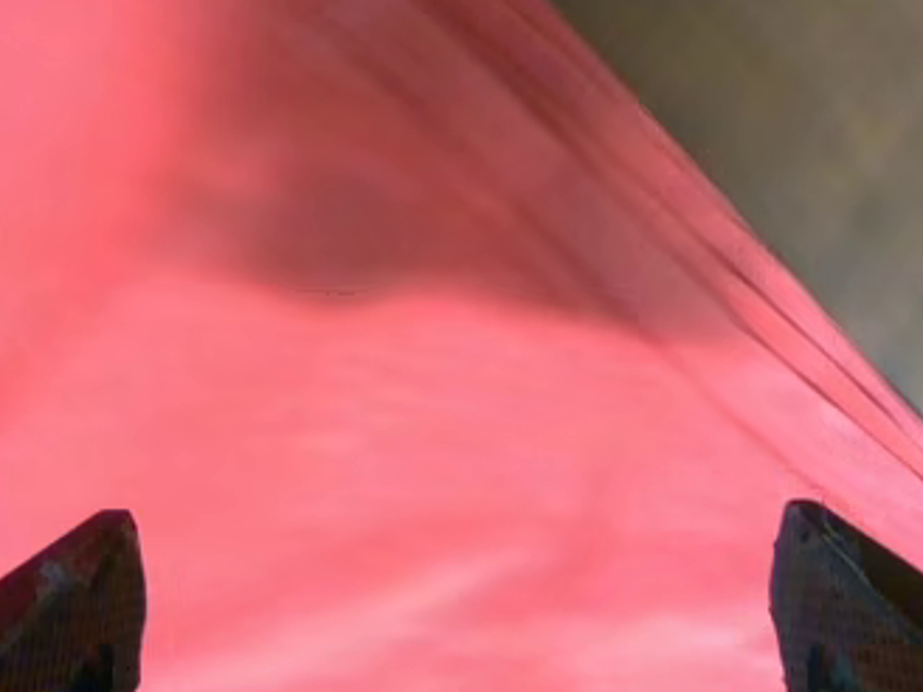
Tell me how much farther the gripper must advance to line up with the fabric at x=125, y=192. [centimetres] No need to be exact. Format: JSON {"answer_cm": 9}
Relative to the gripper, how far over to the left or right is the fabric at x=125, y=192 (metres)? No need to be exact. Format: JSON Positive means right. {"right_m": -0.06}
